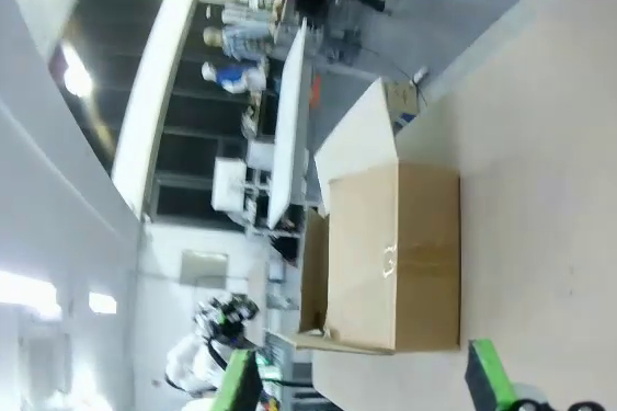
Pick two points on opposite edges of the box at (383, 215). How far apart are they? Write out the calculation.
Actual size ~ 30.4 cm
Endpoints: (374, 352), (390, 125)
Size in pixels = sqrt((390 - 374)**2 + (352 - 125)**2) = 228 px
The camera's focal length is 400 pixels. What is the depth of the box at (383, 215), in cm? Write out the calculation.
Depth = focal length * actual size / size in pixels = 400 * 30.4 / 228 = 53.3 cm
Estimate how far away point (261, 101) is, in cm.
648.5
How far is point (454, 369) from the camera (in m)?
0.521
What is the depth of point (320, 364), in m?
1.140
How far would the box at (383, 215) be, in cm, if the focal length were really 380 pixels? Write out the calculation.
Depth = focal length * actual size / size in pixels = 380 * 30.4 / 228 = 50.7 cm
